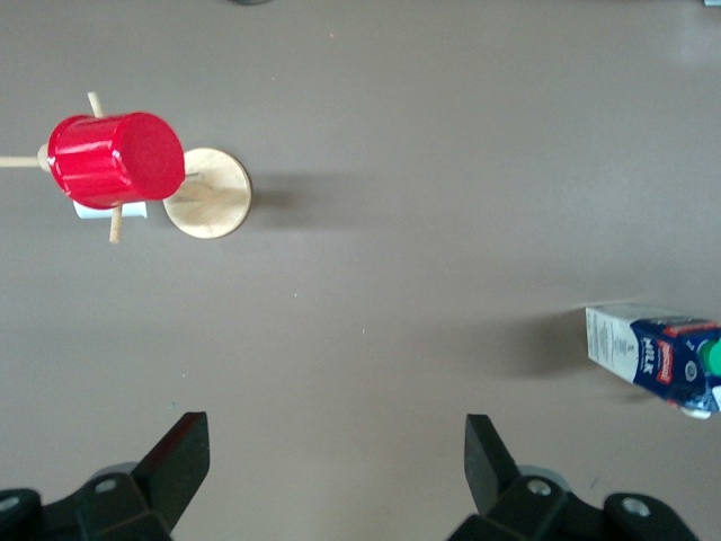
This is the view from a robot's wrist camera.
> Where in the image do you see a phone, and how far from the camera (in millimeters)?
I can't see the phone here.
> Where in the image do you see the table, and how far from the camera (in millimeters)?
<336, 434>, 636mm
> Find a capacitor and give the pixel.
This image doesn't seem to have a capacitor in it.
